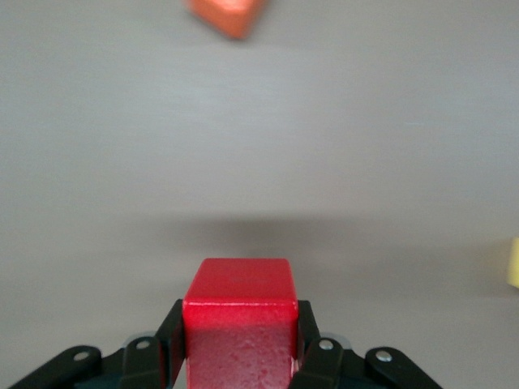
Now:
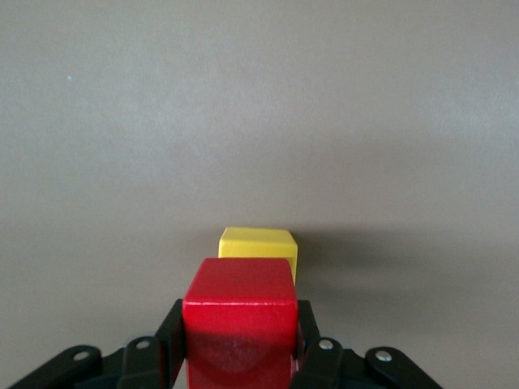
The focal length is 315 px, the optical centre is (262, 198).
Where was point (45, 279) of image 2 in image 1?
[379, 282]
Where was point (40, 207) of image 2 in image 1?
[382, 225]
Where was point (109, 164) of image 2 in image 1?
[438, 189]
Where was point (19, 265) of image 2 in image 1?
[359, 272]
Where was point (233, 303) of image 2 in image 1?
moved
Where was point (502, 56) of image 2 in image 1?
out of view
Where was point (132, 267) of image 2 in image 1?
[447, 269]
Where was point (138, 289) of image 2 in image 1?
[449, 287]
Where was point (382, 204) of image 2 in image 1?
out of view
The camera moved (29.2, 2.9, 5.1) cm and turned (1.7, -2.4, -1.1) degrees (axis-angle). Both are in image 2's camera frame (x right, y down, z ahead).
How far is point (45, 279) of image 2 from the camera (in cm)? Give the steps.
Match in image 1: (379, 282)
Lens distortion: small
Corrected for the turn = (379, 282) rotated by (-1.7, 2.4, 1.1) degrees = (394, 296)
Shift in x = 394 - 45 = 349 px
Pixels from centre = 394 - 262 = 132 px
Depth = (focal length * move right - pixels from centre * move ahead) / shift = (315 * 29.2 - 132 * 5.1) / 349 = (9198 - 673.2) / 349 = 8524.8 / 349 = 24.4 cm
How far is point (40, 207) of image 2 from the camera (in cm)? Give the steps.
Match in image 1: (382, 225)
Lens distortion: small
Corrected for the turn = (382, 225) rotated by (-1.7, 2.4, 1.1) degrees = (397, 237)
Shift in x = 397 - 40 = 357 px
Pixels from centre = 397 - 262 = 135 px
Depth = (focal length * move right - pixels from centre * move ahead) / shift = (315 * 29.2 - 135 * 5.1) / 357 = (9198 - 688.5) / 357 = 8509.5 / 357 = 23.8 cm
